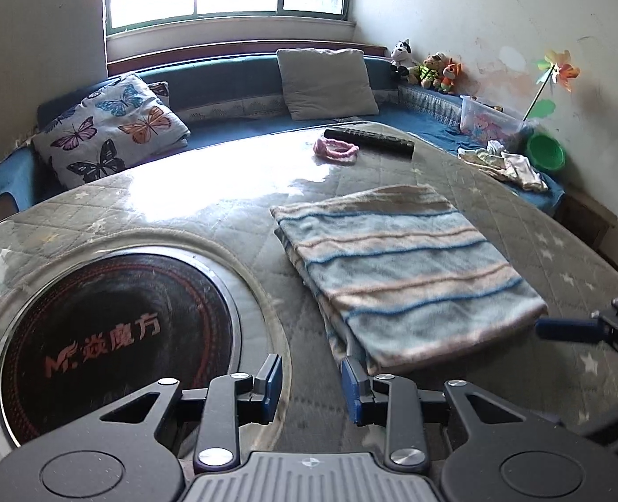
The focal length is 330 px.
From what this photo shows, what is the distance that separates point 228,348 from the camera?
230 mm

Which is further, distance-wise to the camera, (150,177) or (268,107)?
(268,107)

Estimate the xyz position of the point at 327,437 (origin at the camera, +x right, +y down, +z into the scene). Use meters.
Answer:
(0.011, 0.112, 0.176)

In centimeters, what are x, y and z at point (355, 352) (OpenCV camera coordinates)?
(2.9, 6.3, 19.9)

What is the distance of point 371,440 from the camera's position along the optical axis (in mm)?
175

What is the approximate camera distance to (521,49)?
137.6 centimetres

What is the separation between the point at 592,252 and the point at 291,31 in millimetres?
2688

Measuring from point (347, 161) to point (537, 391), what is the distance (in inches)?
16.06

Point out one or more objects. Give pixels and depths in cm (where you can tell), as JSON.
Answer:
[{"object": "black remote", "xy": [367, 142], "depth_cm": 55.9}, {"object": "folded striped cloth", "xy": [403, 272], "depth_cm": 25.8}, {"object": "quilted round table", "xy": [203, 210], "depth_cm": 37.1}, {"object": "pink hair band", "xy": [336, 151]}, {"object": "black round cooktop", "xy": [106, 329], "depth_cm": 23.4}]

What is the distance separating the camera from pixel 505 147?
151.2cm

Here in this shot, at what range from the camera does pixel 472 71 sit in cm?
174.7

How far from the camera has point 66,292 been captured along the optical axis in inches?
10.32

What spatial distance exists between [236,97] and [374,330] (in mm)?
1802

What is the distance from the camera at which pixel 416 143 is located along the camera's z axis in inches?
23.88

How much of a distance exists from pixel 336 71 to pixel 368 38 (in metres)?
1.068

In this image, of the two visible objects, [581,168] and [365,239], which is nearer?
[365,239]

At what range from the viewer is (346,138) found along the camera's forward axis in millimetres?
566

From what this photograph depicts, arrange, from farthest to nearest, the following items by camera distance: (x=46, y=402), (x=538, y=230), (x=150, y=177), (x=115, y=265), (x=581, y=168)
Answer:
(x=581, y=168) → (x=150, y=177) → (x=538, y=230) → (x=115, y=265) → (x=46, y=402)
